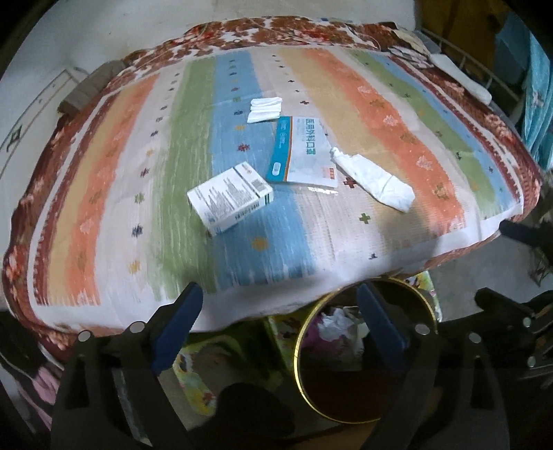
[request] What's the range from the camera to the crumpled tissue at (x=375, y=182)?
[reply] About 28.7 centimetres
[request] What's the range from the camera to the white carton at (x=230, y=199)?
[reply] About 26.2 centimetres
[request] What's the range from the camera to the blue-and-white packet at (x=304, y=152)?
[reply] About 32.5 centimetres
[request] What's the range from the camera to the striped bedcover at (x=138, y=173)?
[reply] About 32.1 centimetres
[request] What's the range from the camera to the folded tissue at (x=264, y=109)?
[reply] About 37.0 centimetres
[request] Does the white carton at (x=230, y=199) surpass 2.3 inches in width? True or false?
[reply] True
